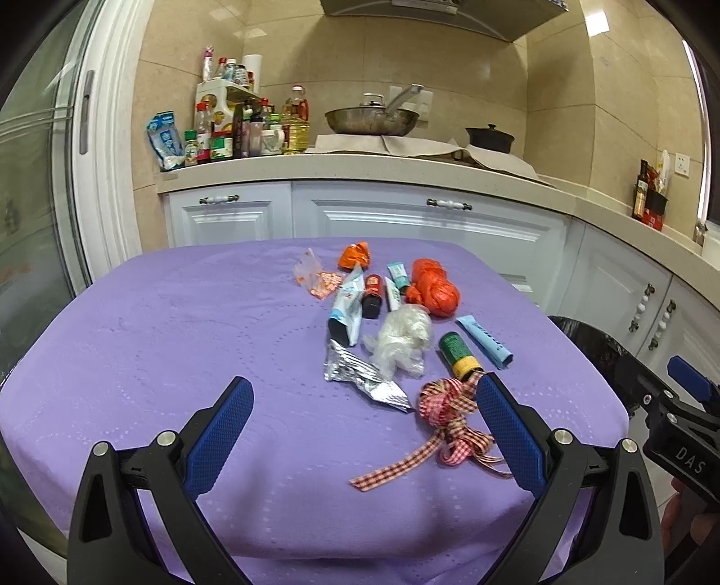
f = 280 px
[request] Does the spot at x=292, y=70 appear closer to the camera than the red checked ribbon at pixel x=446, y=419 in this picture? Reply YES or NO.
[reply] NO.
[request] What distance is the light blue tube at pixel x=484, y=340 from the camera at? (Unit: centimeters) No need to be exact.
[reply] 26
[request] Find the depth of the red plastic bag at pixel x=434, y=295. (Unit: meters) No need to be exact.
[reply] 0.30
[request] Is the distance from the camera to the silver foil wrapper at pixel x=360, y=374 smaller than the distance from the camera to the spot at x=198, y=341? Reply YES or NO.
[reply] YES.
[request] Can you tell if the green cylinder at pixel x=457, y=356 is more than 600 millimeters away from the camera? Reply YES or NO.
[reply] NO.
